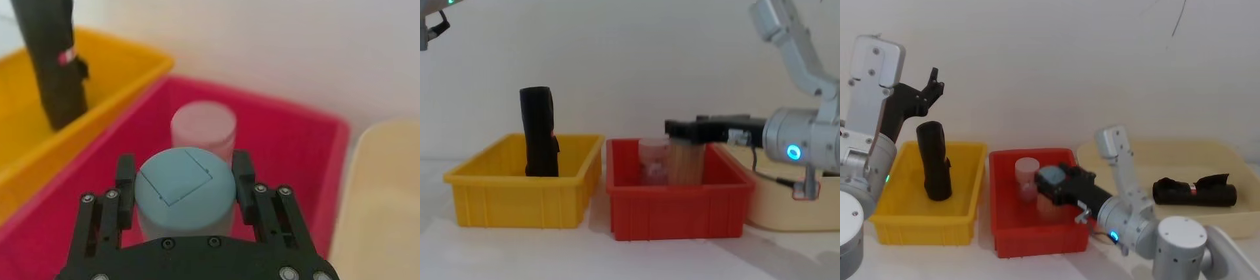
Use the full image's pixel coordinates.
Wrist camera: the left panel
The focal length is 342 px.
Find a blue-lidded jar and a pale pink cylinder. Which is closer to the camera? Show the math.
Blue-lidded jar: pixel (181, 189), depth ≈ 15.4 cm
Pale pink cylinder: pixel (202, 130), depth ≈ 25.5 cm
Compare the depths: 15.4 < 25.5
Closer: blue-lidded jar
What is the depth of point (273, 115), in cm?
30.1
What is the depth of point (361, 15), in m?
0.304
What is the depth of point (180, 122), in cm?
26.4
